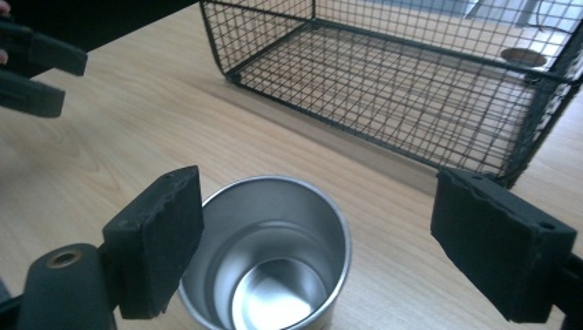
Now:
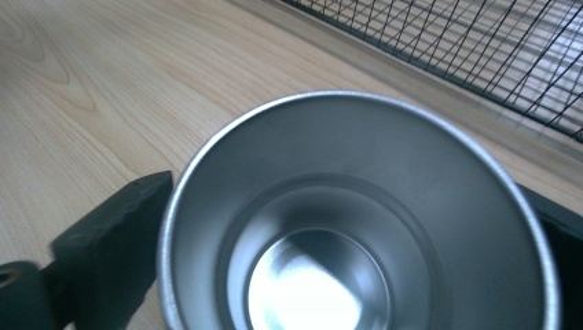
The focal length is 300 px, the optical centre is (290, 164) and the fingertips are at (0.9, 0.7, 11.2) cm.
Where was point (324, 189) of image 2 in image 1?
[274, 229]
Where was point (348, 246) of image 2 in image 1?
[296, 267]
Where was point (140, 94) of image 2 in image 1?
[151, 173]
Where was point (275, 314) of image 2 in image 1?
[251, 317]
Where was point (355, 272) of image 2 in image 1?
[303, 285]
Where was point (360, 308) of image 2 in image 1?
[307, 308]
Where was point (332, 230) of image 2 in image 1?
[285, 257]
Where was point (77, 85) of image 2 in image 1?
[105, 172]
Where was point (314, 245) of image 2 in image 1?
[274, 270]
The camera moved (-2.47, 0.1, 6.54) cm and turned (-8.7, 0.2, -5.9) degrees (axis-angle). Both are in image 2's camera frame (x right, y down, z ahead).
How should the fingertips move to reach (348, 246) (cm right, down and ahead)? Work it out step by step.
Same point in image 1: (296, 267)
Lens distortion: small
Without the rotation = (296, 267) rotated by (8.7, -0.2, 5.9) degrees = (287, 218)
Shift in x = 287 - 348 = -61 px
Pixels from centre = 287 - 290 = -3 px
Depth = (focal length × move right - pixels from centre × move ahead) / shift = (300 × (-2.47) - (-3) × 6.54) / (-61) = (-741 - (-19.62)) / (-61) = -721.38 / (-61) = 11.8 cm
Right of the camera = (x - centre x) × depth / focal length = (348 - 290) × 11.8 / 300 = 2.3 cm
Down from the camera = (y - centre y) × depth / focal length = (246 - 164) × 11.8 / 300 = 3.2 cm
Offset = (right, down, depth) - fingertips = (2.3, 3.2, 11.8) - (0.9, 0.7, 11.2) = (1.4, 2.5, 0.6) cm
Would the fingertips close on that exact spot? no
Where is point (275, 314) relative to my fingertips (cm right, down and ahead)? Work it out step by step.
Same point in image 1: (251, 317)
Lens distortion: small
Without the rotation = (251, 317) rotated by (8.7, -0.2, 5.9) degrees = (240, 259)
Shift in y = 259 - 314 = -55 px
Pixels from centre = 259 - 164 = 95 px
Depth = (focal length × move down - pixels from centre × move ahead) / shift = (300 × 0.1 - 95 × 6.54) / (-55) = (30 - 621.3) / (-55) = -591.3 / (-55) = 10.8 cm
Right of the camera = (x - centre x) × depth / focal length = (275 - 290) × 10.8 / 300 = -0.5 cm
Down from the camera = (y - centre y) × depth / focal length = (314 - 164) × 10.8 / 300 = 5.4 cm
Offset = (right, down, depth) - fingertips = (-0.5, 5.4, 10.8) - (0.9, 0.7, 11.2) = (-1.4, 4.7, -0.4) cm
Would the fingertips close on that exact spot? no
